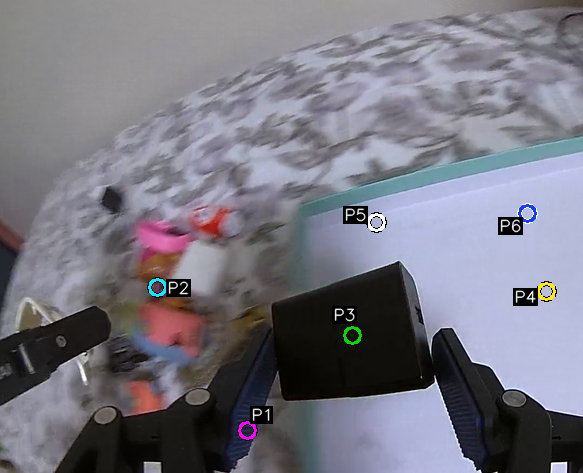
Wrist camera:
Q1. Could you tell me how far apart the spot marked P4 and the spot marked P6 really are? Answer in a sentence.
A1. That's roughly 5.8 cm.

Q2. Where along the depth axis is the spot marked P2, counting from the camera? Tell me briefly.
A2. Depth: 28.1 cm.

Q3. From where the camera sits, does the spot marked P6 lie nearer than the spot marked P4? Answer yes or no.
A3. no

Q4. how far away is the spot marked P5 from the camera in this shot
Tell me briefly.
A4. Roughly 23.7 cm from the viewpoint.

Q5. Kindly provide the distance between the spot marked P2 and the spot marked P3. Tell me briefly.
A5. Just about 22.9 cm.

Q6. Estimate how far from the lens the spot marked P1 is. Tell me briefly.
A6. About 7.9 cm.

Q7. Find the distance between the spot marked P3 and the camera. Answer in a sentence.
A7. The depth is 10.1 cm.

